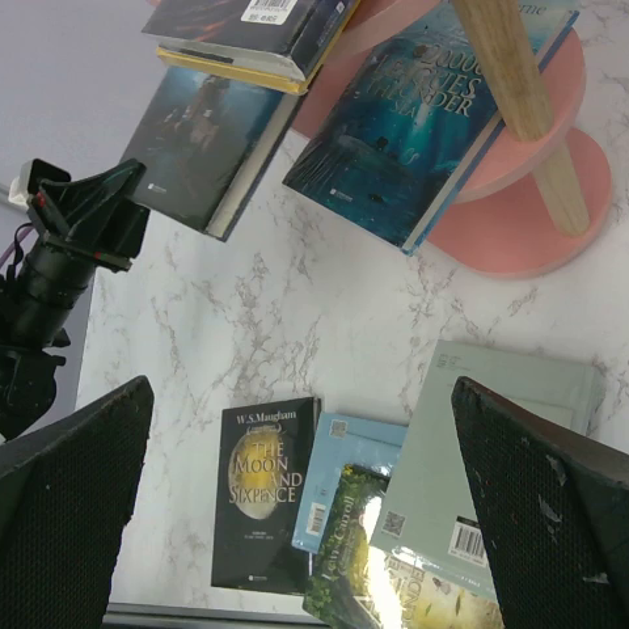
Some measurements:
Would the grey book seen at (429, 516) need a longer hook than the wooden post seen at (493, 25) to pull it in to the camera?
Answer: Yes.
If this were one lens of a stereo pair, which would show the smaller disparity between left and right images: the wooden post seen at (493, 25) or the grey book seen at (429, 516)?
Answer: The grey book.
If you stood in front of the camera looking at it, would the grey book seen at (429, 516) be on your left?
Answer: Yes.
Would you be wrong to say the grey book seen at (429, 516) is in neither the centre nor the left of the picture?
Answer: No.
